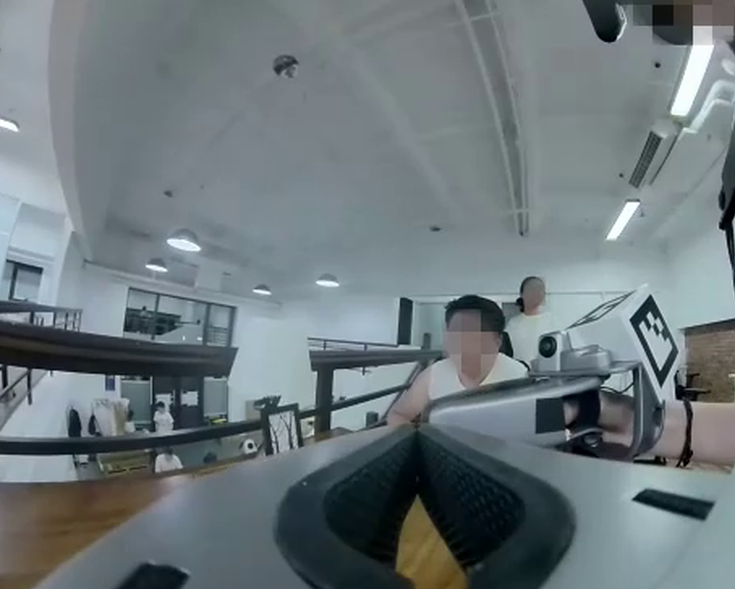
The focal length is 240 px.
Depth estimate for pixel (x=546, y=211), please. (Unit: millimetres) 3278mm or so.
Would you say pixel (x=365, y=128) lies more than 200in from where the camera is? No
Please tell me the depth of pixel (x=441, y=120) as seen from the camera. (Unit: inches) Roughly 92.1in from the viewpoint.
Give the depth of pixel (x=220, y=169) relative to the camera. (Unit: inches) It's roughly 135.2in from the lens.
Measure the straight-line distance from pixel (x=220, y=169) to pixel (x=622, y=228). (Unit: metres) It comes to 6.152m.
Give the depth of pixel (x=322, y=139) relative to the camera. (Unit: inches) 113.0in from the camera.
